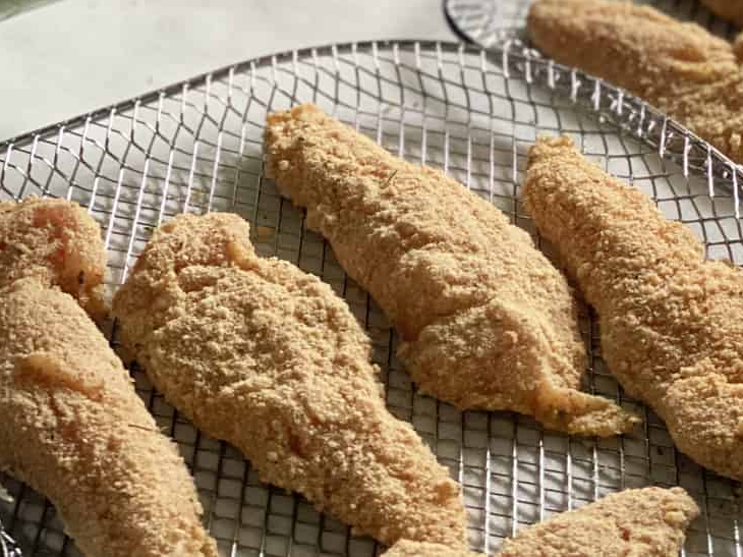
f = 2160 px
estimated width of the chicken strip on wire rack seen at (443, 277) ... 0.039 m.
